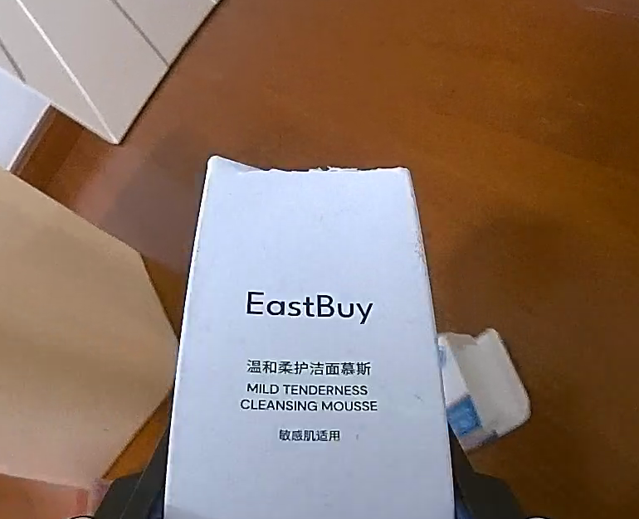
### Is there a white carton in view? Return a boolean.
true

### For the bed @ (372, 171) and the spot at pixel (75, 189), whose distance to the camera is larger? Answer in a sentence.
This image doesn't seem to have a bed in it.

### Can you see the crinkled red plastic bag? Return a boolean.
false

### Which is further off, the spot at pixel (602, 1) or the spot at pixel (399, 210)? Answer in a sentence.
Measured from the camera, the farther of the spot at pixel (602, 1) and the spot at pixel (399, 210) is the spot at pixel (602, 1).

